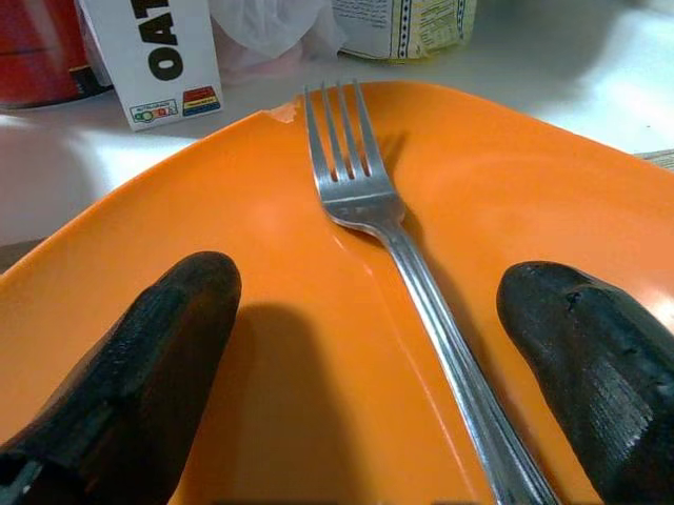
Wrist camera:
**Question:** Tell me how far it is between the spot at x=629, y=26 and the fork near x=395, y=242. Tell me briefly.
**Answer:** Straight-line distance, the spot at x=629, y=26 to the fork near x=395, y=242: 20.2 centimeters.

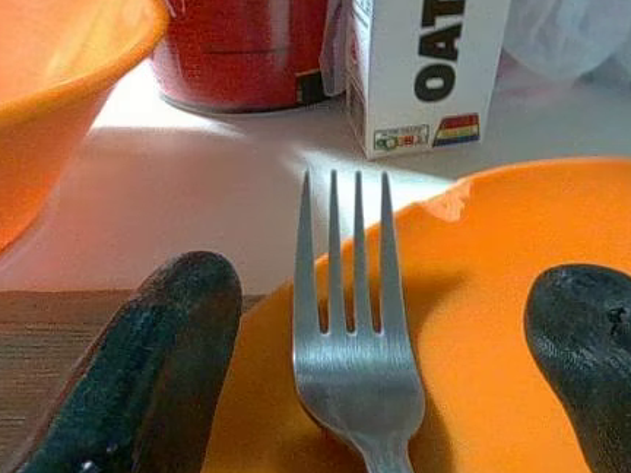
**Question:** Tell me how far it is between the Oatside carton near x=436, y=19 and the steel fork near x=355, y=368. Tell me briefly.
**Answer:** Straight-line distance, the Oatside carton near x=436, y=19 to the steel fork near x=355, y=368: 11.9 centimeters.

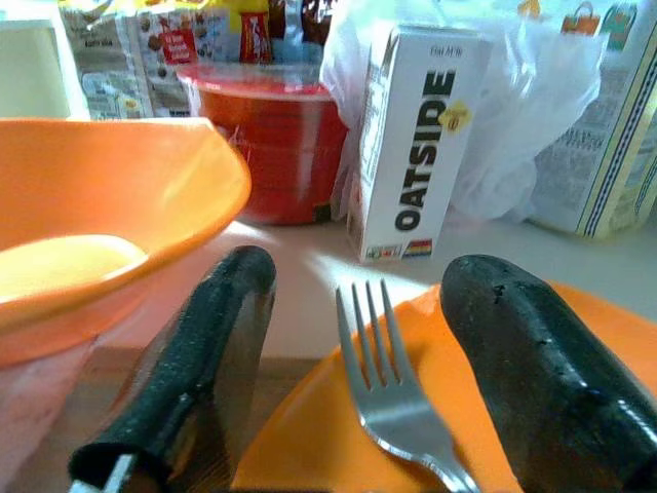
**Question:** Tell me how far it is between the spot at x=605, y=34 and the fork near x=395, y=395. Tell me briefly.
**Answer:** Straight-line distance, the spot at x=605, y=34 to the fork near x=395, y=395: 22.0 centimeters.

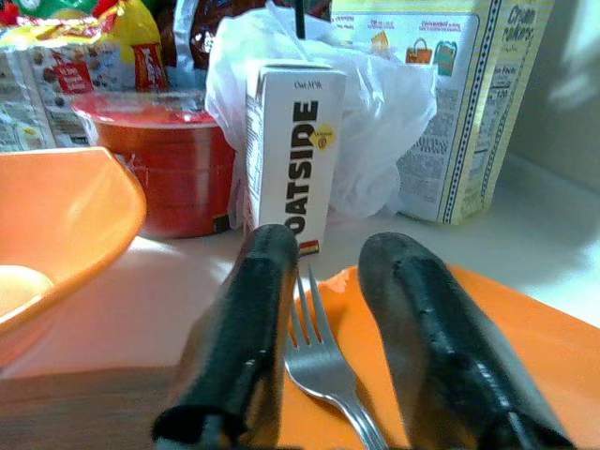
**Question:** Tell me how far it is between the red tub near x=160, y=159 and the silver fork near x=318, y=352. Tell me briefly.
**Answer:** Straight-line distance, the red tub near x=160, y=159 to the silver fork near x=318, y=352: 15.1 centimeters.

